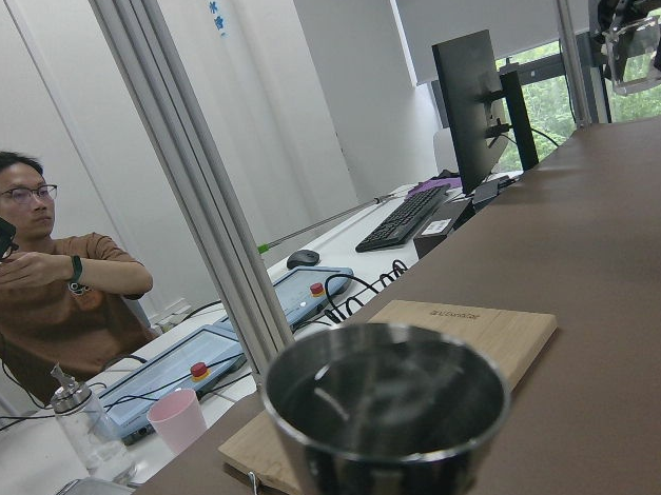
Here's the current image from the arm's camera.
### i need the depth for the spot at pixel (153, 134)
(Unit: cm)
53.8 centimetres

### Taking 40 centimetres as the threshold, is the spot at pixel (567, 305) beyond it from the camera?
Yes

### Camera distance of the spot at pixel (13, 436), in cm?
100.4 centimetres

### Can you tell how far the spot at pixel (327, 355) is from the camera, in cm?
10.4 centimetres

### The spot at pixel (0, 44) is less than 300 centimetres from camera, true?
Yes

### Please estimate how far the spot at pixel (567, 305) lies from the spot at pixel (153, 134). (Unit: cm)
52.3 centimetres

### How much extra distance from the camera does the spot at pixel (222, 385) have compared with the spot at pixel (366, 482), in cm?
82.7 centimetres

